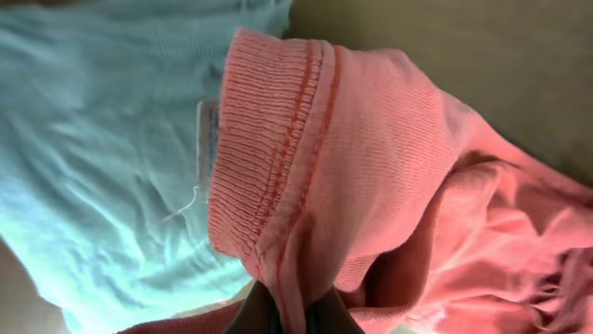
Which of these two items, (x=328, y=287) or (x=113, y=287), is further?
(x=113, y=287)

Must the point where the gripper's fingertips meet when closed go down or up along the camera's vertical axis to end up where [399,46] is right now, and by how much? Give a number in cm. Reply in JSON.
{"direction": "up", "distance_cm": 13.7}

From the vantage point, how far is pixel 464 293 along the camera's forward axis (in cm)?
24.4

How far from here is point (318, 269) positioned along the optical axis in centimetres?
8.2

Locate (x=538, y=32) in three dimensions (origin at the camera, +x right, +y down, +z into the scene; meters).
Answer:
(0.199, -0.111, 0.246)

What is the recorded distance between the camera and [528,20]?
245 millimetres

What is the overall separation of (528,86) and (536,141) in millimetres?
47

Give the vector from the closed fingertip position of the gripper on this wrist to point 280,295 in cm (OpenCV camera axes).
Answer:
(-0.3, -0.3, -2.4)

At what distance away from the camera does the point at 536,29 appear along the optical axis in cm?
24.5

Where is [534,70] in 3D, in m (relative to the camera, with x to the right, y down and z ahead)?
(0.197, -0.081, 0.248)

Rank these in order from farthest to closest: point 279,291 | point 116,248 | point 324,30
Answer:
point 324,30
point 116,248
point 279,291

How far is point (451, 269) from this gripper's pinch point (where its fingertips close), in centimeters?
19.9

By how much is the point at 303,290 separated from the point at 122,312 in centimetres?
19.7

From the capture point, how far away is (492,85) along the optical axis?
252 millimetres

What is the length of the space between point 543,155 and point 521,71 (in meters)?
0.073

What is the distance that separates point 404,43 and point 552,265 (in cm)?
22.9

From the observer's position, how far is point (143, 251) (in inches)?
8.07

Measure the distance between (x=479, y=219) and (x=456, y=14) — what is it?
170 mm

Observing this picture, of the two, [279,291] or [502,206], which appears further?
[502,206]

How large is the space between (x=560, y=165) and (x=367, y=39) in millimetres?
196

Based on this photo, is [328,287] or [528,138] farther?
[528,138]

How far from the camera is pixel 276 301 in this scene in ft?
0.226

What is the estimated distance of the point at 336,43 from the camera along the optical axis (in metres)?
0.261

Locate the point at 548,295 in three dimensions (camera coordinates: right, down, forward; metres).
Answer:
(0.217, 0.110, 0.257)

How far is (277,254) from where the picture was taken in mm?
82

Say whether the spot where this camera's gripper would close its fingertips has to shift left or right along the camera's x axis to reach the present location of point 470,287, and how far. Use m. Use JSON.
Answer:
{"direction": "right", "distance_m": 0.143}

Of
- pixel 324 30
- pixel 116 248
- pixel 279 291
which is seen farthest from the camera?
pixel 324 30
